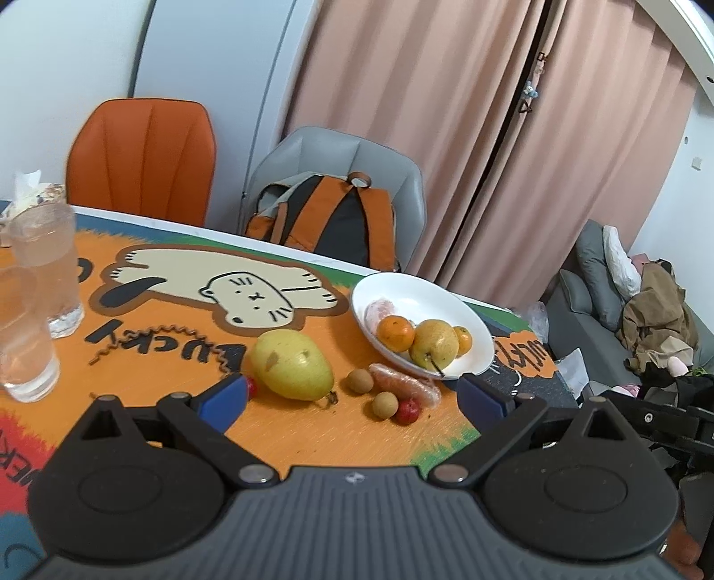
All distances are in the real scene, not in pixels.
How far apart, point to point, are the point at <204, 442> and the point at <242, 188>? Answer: 108.9 cm.
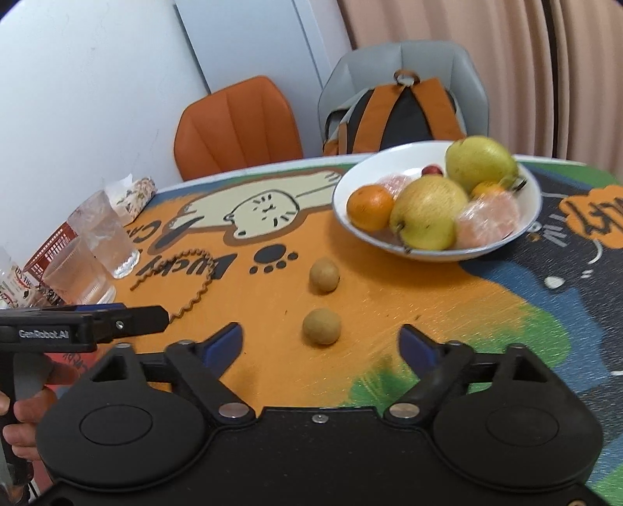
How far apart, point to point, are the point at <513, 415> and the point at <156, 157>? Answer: 110.6 cm.
